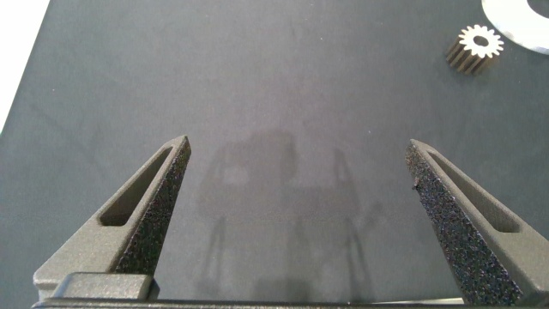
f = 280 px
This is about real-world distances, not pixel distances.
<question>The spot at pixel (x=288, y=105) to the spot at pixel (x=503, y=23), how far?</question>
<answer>267 millimetres.</answer>
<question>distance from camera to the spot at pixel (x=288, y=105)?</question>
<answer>275 millimetres.</answer>
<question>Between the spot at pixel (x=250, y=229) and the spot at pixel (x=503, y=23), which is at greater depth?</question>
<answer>The spot at pixel (x=503, y=23).</answer>
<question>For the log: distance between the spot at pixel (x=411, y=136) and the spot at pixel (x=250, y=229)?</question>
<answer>171 millimetres.</answer>
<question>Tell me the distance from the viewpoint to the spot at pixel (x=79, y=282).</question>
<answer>61 millimetres.</answer>
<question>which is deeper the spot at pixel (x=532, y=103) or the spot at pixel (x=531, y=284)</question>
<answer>The spot at pixel (x=532, y=103).</answer>
